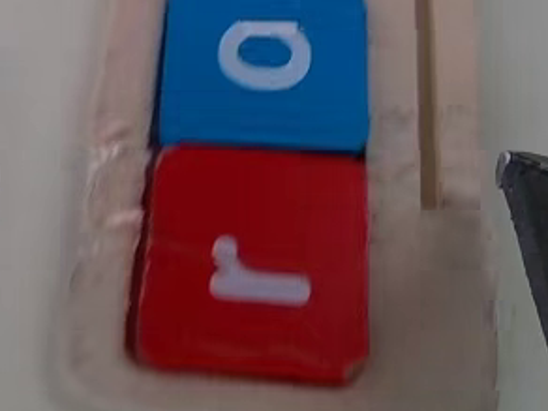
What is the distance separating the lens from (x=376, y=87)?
0.375ft

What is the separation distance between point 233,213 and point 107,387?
0.028 metres

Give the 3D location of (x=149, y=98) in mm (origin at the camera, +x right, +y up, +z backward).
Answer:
(-19, 16, -111)

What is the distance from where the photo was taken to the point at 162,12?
0.117 meters

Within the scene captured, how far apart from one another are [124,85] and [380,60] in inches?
1.56

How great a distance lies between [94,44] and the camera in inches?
4.45

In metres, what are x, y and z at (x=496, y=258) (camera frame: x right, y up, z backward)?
(0.030, -0.007, -0.108)

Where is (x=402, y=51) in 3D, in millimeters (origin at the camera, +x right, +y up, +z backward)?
(20, 24, -116)

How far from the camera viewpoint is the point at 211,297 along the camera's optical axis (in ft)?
0.325

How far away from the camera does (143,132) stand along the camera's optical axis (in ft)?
0.358

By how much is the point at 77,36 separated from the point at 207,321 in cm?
4.9

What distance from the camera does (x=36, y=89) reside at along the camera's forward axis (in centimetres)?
10.9

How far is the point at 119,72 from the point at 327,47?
0.032m

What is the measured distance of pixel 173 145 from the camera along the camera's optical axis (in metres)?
0.105

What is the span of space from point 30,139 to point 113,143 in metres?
0.012

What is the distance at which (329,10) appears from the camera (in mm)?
114

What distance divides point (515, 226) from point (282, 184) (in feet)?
0.101

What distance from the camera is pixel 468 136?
4.44 inches
